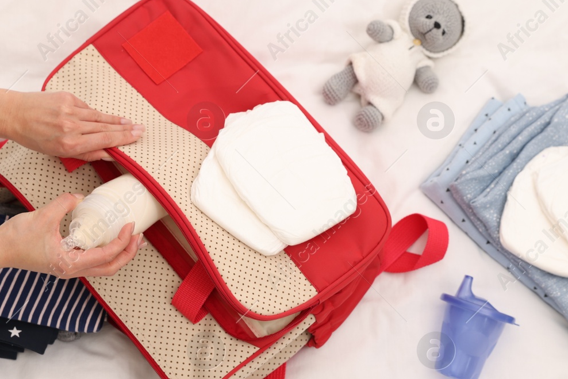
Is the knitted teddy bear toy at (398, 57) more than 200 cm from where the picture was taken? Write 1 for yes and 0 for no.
0

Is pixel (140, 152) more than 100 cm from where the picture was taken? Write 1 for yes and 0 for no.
0

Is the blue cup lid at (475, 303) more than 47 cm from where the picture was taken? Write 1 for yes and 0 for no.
1

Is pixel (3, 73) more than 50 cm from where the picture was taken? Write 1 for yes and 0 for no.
1

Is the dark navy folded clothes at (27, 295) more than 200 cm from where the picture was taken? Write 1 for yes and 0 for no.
0

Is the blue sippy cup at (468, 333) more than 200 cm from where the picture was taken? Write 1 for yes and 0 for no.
0

